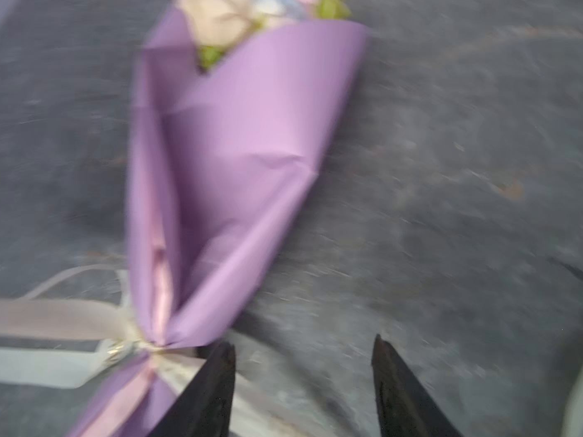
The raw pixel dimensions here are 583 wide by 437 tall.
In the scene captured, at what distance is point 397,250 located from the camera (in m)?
0.21

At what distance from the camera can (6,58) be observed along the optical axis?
0.44 metres

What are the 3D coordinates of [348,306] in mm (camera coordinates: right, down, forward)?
(43, 61, 212)

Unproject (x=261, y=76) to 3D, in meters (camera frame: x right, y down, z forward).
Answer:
(-0.018, -0.081, 0.165)

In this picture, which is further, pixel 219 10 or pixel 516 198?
pixel 219 10

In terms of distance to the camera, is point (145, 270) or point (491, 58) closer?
point (145, 270)

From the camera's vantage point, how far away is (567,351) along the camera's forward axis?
0.17m

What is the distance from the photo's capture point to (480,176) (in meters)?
0.21

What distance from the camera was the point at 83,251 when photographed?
295 mm

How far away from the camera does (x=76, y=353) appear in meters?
0.27

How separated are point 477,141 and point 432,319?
13.6cm

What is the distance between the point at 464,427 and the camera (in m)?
0.18

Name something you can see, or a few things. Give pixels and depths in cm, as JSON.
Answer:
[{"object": "bouquet", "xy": [216, 11], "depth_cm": 22.6}]

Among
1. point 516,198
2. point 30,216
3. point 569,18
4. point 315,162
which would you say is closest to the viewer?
point 315,162

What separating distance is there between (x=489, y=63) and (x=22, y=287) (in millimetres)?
493

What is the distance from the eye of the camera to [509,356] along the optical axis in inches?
7.03

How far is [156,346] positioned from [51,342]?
0.15 m

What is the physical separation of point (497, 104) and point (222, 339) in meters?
0.29
